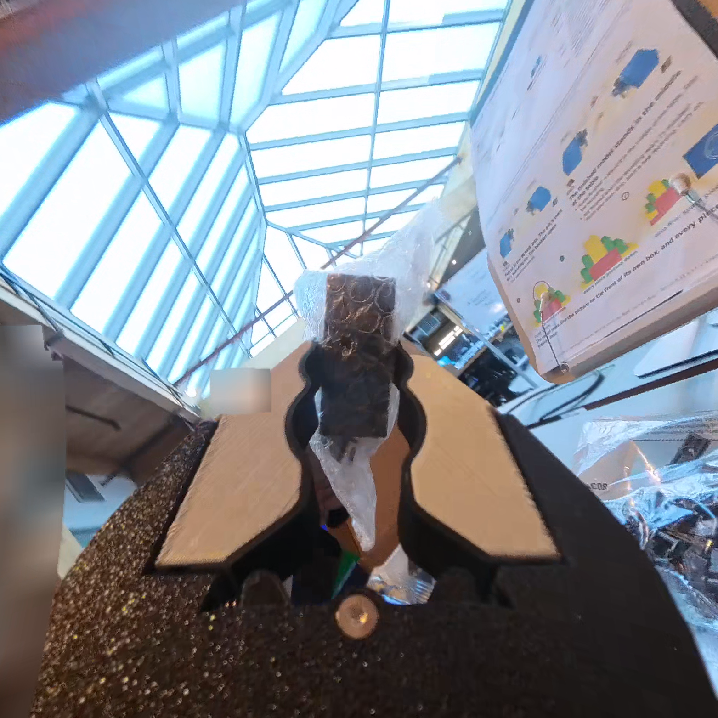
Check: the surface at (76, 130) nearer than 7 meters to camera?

yes

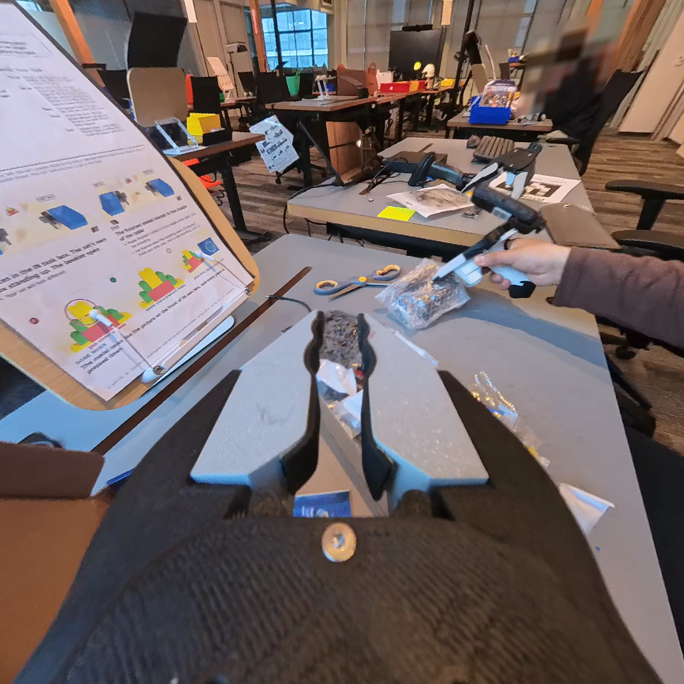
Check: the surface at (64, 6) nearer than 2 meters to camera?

no

